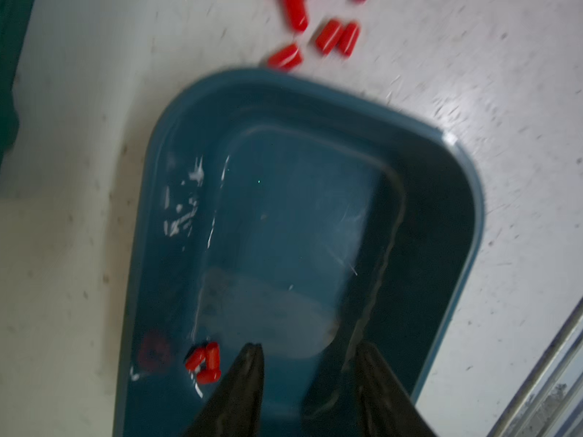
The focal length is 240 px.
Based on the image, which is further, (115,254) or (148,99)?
(115,254)

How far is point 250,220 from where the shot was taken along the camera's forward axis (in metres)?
0.179

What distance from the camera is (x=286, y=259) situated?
186 millimetres

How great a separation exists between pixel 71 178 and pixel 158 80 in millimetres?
85

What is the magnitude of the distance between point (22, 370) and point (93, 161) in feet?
0.560

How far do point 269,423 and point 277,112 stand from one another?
238 millimetres

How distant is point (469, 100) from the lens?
162mm

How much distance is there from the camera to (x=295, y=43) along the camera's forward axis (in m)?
0.150

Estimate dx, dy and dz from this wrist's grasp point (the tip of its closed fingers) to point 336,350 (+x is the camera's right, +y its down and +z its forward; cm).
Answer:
(3.1, 5.4, 10.8)

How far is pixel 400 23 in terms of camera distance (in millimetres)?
151

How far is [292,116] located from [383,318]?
155 millimetres

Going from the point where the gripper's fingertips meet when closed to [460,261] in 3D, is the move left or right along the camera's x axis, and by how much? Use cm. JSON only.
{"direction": "right", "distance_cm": 8.8}

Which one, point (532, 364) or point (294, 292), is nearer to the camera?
point (294, 292)

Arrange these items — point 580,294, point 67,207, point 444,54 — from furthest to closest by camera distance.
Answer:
point 580,294, point 67,207, point 444,54

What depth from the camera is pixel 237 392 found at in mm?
73

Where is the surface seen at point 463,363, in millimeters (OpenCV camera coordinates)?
(159, 126, 214)

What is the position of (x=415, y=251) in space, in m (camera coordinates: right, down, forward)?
(0.088, 0.022, 0.166)

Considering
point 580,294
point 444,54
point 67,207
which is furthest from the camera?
point 580,294

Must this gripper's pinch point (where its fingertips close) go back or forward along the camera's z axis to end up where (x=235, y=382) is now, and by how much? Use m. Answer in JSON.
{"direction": "back", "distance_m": 0.020}

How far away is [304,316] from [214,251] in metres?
0.085

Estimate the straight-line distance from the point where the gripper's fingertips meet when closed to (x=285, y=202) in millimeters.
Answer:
102

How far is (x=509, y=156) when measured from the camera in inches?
6.73

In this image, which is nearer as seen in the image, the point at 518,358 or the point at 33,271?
the point at 33,271

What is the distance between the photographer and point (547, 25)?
15.1 cm

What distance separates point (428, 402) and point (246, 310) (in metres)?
0.195

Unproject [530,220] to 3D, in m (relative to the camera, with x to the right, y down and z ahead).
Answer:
(0.192, 0.002, 0.183)

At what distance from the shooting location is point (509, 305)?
20.1 centimetres
